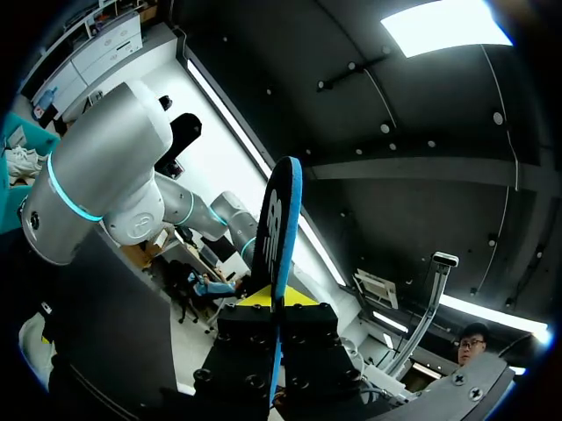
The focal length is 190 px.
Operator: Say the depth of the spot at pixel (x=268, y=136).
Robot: 2.99 m.
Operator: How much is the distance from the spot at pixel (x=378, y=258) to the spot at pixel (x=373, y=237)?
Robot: 0.59 m.
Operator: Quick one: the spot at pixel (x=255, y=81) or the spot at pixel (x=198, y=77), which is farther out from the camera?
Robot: The spot at pixel (x=255, y=81).
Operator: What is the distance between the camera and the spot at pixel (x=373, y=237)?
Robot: 3.25 m.
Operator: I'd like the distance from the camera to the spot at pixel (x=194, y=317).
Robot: 2.29 m.
